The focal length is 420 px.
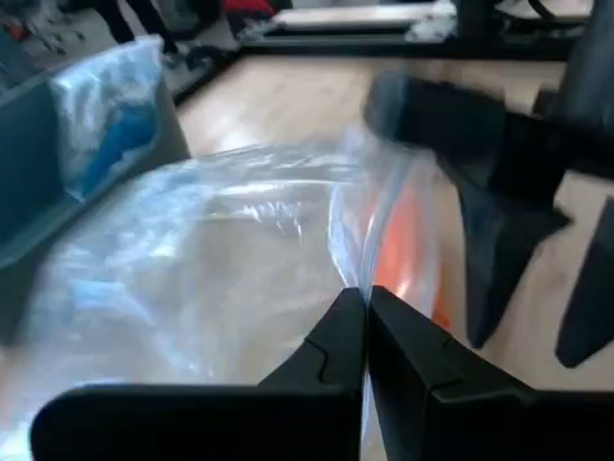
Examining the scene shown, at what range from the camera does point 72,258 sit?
33.7cm

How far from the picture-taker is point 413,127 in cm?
12.3

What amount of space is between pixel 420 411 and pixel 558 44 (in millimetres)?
506

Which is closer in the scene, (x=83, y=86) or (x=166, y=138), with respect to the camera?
(x=166, y=138)

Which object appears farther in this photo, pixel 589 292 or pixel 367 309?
pixel 589 292

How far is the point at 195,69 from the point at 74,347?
1.535 ft

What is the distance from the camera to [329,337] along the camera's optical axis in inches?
2.91

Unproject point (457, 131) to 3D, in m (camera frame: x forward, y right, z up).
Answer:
(0.124, 0.046, 0.030)

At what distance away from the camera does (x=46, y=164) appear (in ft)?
1.522

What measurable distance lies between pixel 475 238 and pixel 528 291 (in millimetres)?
130

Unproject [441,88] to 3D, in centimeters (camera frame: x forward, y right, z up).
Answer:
(12.1, 4.0, 4.2)

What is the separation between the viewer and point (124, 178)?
359 millimetres

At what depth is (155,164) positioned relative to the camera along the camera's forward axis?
1.248 ft

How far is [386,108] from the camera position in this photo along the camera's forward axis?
0.125 m

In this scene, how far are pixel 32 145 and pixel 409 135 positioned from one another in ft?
1.525

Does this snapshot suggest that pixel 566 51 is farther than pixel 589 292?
Yes

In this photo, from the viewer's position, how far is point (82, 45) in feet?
12.530
